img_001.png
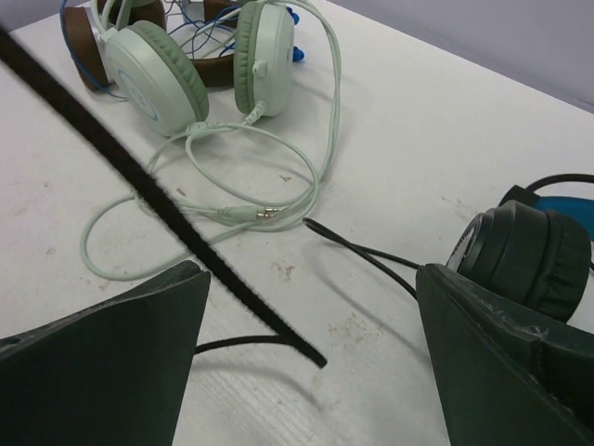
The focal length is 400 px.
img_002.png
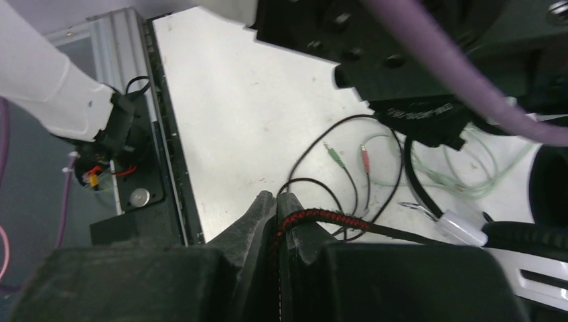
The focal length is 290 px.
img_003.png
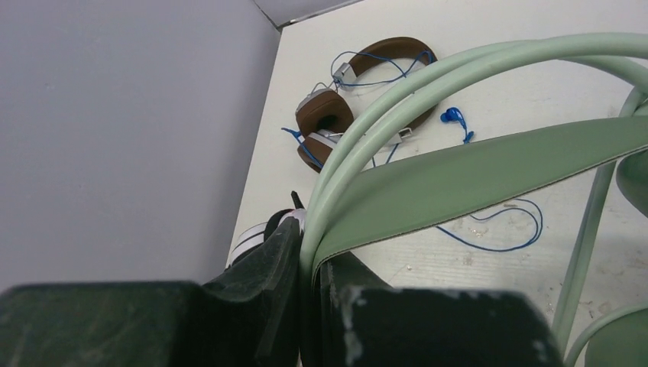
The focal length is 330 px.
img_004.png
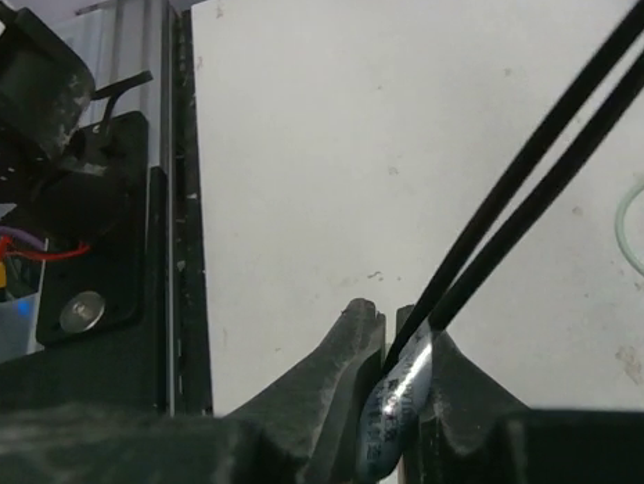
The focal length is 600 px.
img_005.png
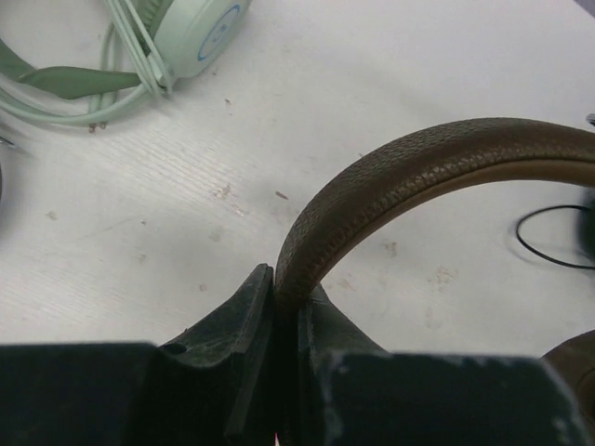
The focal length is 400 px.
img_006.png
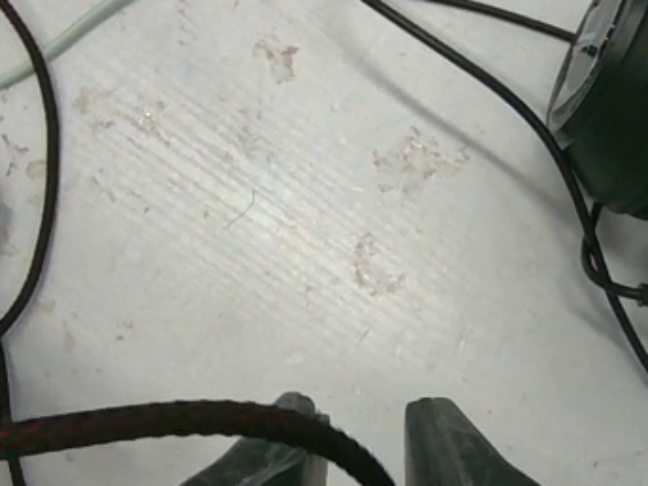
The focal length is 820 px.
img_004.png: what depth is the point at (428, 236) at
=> Its depth is about 37.7 centimetres.
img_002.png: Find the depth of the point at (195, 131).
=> Around 48.3 centimetres.
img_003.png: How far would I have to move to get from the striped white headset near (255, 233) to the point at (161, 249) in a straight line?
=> Roughly 18.1 centimetres.
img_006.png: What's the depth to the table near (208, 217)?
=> That's 33.1 centimetres.
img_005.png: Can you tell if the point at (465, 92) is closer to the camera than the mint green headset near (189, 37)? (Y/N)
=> N
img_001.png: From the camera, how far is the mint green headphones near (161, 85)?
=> Its depth is about 33.2 centimetres.
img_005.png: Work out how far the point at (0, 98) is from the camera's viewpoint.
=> Looks like 30.1 centimetres.
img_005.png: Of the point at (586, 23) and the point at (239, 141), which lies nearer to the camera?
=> That would be the point at (239, 141).
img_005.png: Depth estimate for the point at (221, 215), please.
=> 36.5 centimetres from the camera.
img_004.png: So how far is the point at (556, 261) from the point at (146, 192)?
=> Just about 29.5 centimetres.
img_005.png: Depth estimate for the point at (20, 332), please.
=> Somewhere near 32.9 centimetres.
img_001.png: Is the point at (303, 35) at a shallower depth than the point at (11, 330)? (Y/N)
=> N
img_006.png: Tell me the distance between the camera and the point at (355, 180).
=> It's roughly 32.9 centimetres from the lens.
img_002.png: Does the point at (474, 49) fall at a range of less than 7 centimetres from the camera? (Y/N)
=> N
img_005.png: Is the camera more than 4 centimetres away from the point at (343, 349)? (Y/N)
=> Y
